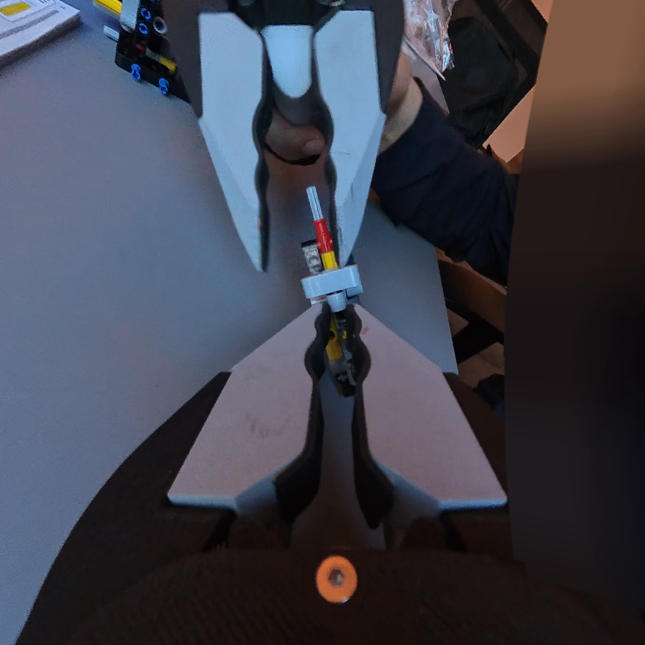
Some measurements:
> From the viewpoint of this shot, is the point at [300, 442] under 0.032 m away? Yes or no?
no
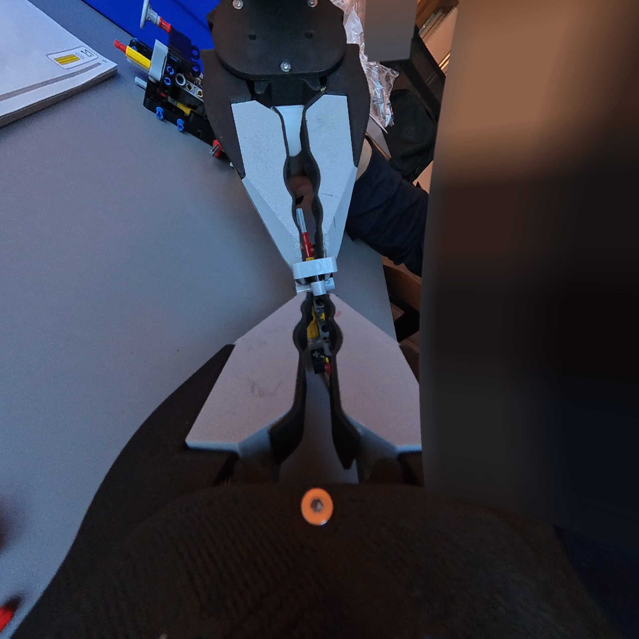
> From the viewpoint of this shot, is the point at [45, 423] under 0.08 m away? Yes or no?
no
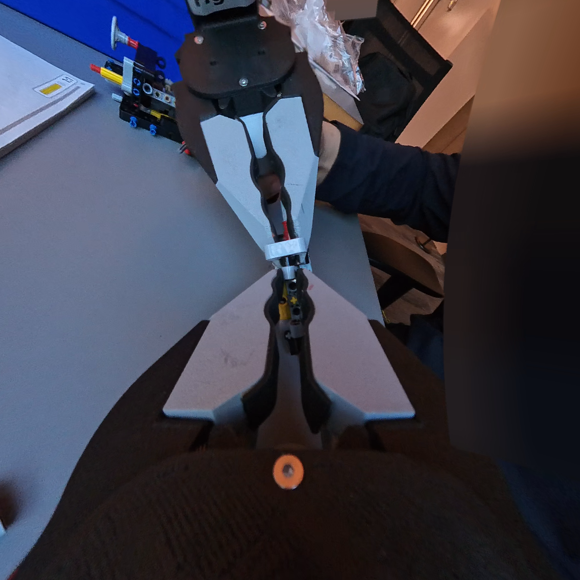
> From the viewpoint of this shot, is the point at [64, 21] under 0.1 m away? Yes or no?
no
